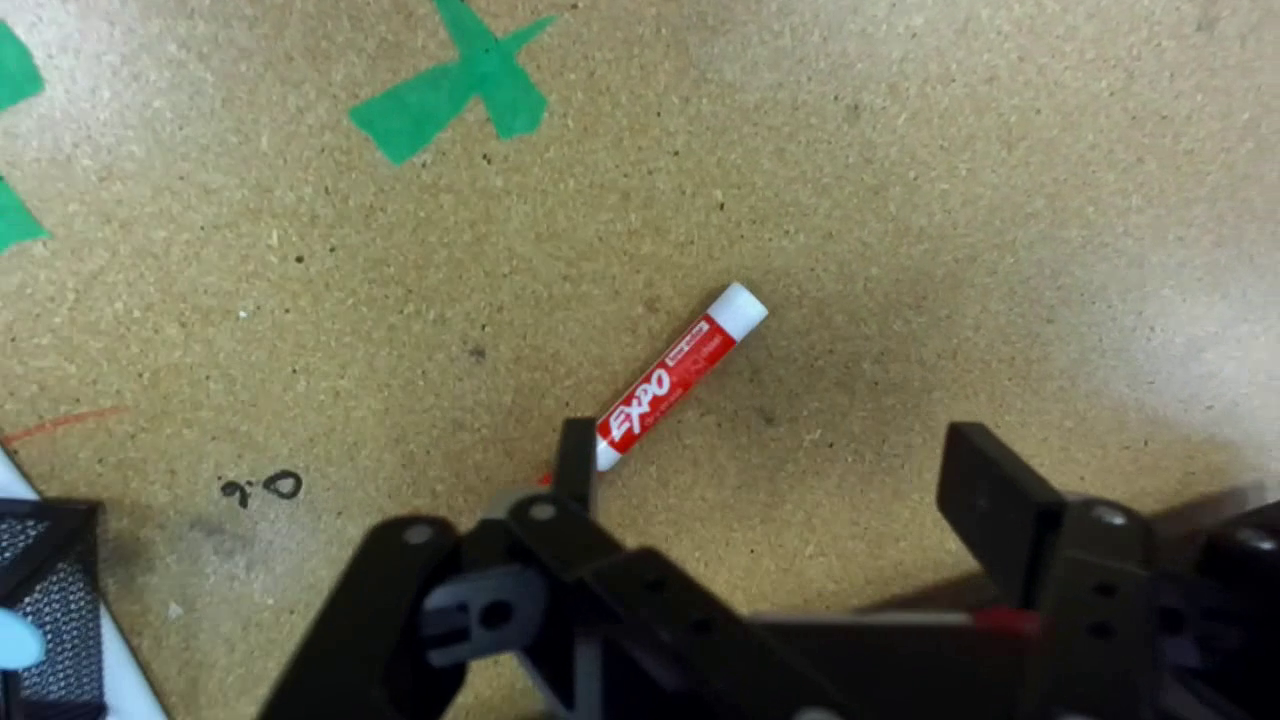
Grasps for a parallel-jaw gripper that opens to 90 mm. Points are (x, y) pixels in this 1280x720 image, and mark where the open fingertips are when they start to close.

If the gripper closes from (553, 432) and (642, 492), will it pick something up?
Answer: No

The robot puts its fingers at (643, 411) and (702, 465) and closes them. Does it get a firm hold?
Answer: No

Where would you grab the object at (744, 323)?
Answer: [[637, 336], [702, 391]]

